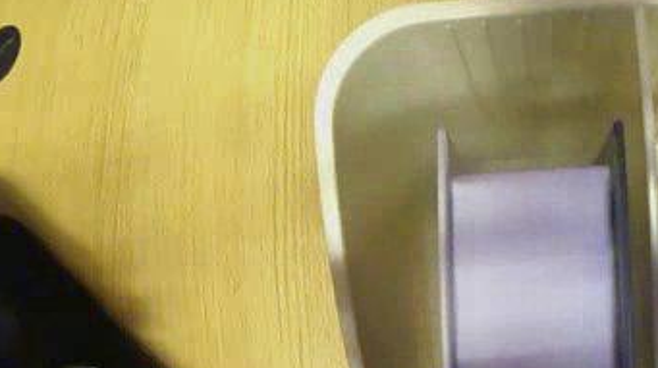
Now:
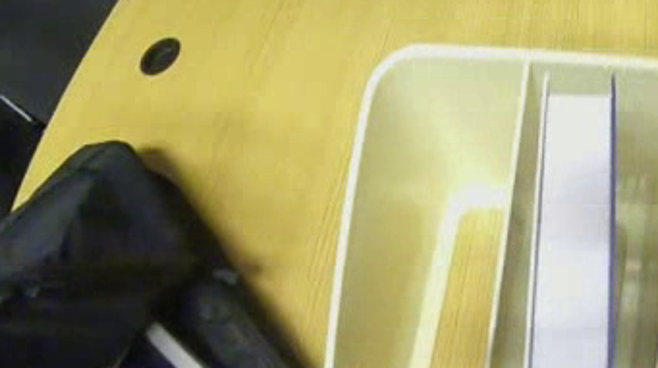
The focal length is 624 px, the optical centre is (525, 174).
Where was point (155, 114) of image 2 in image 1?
[8, 134]
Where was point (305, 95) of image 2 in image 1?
[198, 71]
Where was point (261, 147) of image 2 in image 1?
[158, 161]
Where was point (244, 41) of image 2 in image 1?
[97, 11]
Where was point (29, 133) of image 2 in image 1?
out of view
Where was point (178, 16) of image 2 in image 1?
out of view
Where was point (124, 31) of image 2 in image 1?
out of view
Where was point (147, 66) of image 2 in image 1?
out of view
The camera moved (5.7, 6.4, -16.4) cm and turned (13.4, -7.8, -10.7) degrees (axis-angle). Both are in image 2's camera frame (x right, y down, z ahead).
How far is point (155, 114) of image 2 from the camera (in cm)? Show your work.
Same point in image 1: (8, 134)
Lens distortion: too large to triangulate
Estimated depth ~ 57.4 cm
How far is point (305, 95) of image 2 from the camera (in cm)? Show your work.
Same point in image 1: (198, 71)
Lens distortion: too large to triangulate
Estimated depth ~ 55.6 cm
